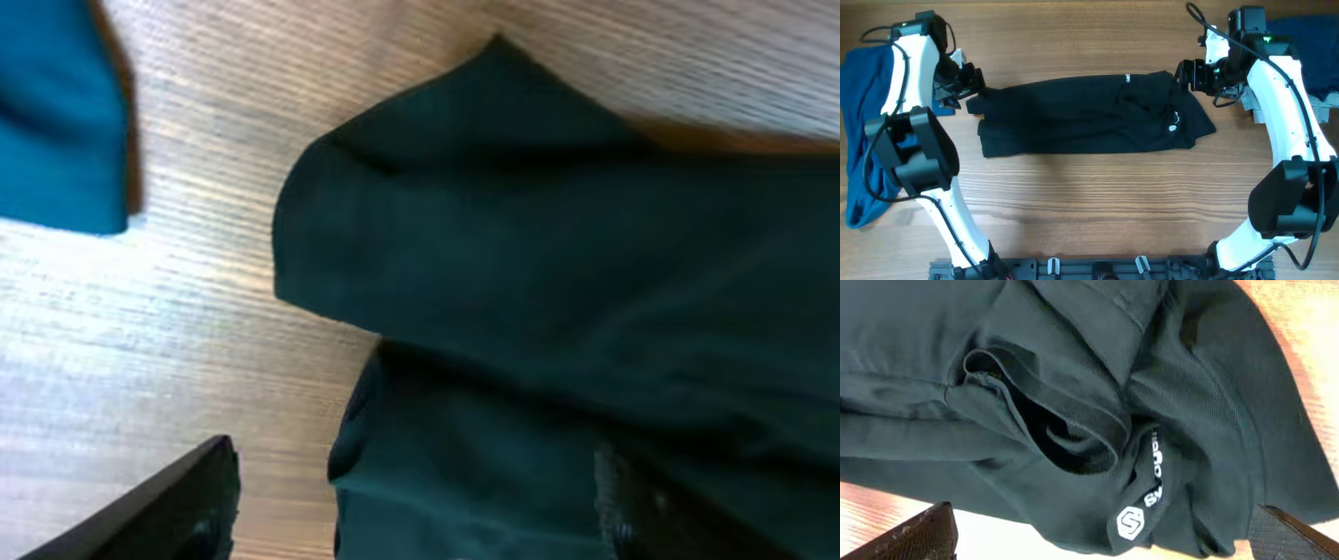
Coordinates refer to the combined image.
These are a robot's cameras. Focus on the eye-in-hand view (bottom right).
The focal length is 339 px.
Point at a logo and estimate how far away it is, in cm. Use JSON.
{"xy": [1131, 522], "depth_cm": 19.0}
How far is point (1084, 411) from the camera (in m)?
0.190
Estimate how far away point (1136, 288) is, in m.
0.170
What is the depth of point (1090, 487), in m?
0.229
